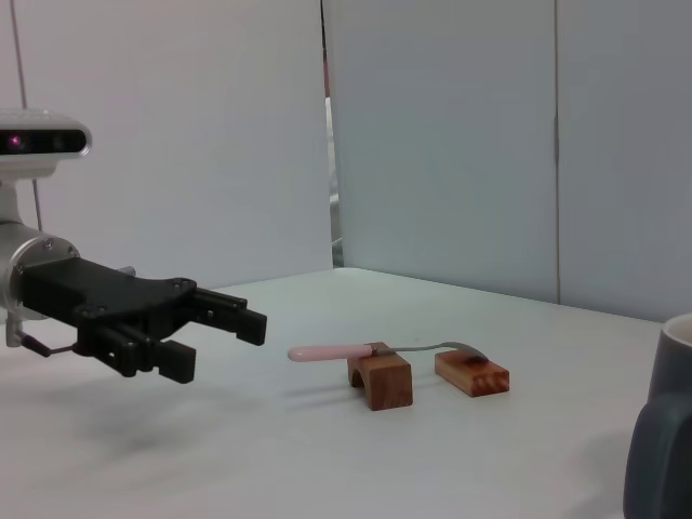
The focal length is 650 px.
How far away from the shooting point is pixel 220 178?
89.0 cm

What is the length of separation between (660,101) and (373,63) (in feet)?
1.355

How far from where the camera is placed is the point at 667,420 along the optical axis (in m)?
0.246

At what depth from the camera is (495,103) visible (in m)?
0.747

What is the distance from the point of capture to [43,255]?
0.430 meters

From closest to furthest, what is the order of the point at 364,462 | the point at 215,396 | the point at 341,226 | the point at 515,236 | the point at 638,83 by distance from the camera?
the point at 364,462
the point at 215,396
the point at 638,83
the point at 515,236
the point at 341,226

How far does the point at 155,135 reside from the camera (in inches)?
32.87

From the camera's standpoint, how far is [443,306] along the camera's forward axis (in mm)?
735

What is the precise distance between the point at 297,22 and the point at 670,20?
20.22 inches

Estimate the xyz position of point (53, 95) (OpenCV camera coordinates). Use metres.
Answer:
(-0.346, -0.191, 0.764)

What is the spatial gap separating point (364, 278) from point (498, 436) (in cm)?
54.4

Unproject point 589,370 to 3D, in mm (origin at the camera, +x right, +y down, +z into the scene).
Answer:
(180, 83, 501)

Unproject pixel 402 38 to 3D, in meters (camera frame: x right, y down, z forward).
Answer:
(0.064, -0.287, 0.849)

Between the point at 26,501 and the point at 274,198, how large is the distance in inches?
25.12

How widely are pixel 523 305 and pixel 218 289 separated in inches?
16.36

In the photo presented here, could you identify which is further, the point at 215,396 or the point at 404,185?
the point at 404,185

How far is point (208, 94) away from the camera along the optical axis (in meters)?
0.867

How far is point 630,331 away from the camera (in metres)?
0.601

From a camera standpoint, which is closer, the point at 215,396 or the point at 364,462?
the point at 364,462

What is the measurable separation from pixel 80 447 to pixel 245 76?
0.609 meters

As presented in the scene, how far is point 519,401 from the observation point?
0.445 m

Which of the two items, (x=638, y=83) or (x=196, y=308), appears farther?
(x=638, y=83)

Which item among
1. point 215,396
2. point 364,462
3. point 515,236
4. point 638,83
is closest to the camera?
point 364,462
